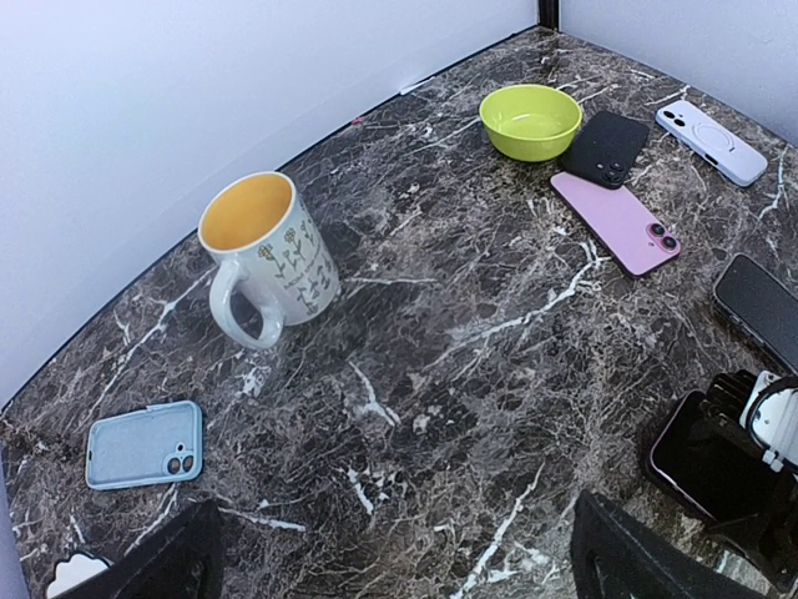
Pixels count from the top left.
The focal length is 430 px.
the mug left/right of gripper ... Left.
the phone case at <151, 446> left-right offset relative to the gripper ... 9 inches to the left.
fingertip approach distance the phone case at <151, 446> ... 8 inches.
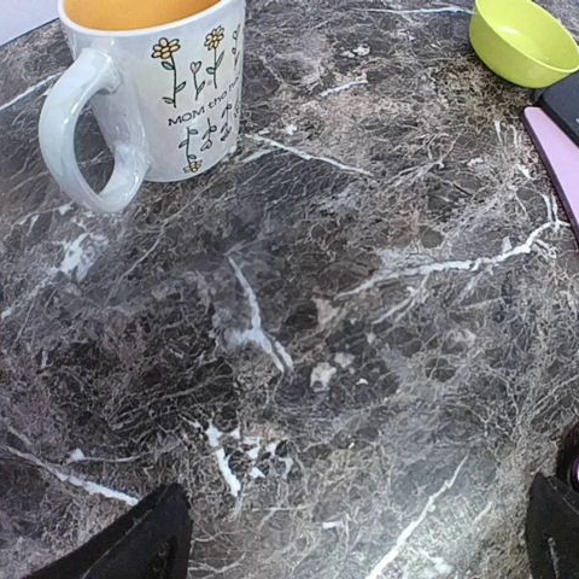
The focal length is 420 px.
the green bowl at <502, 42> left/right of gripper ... Right.
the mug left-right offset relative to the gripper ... 3 inches to the left.
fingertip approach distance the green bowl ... 11 inches.
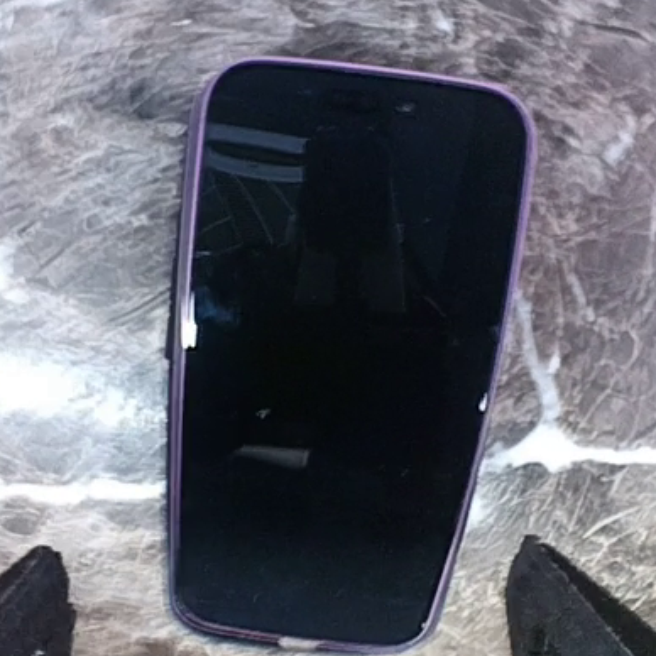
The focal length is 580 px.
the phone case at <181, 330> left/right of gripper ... Left.
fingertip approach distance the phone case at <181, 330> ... 2 inches.
